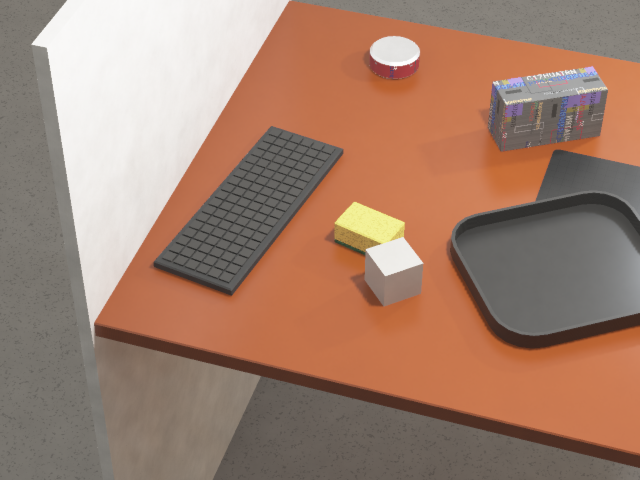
the point at (579, 284) z distance from camera: 2.01 metres
the box at (547, 108) to the block at (393, 271) straight line: 0.44 metres
the tray at (553, 267) distance from lens: 2.04 metres
the can at (394, 57) z distance from camera: 2.37 metres
depth at the point at (613, 267): 2.04 metres
the block at (393, 271) distance to camera: 1.95 metres
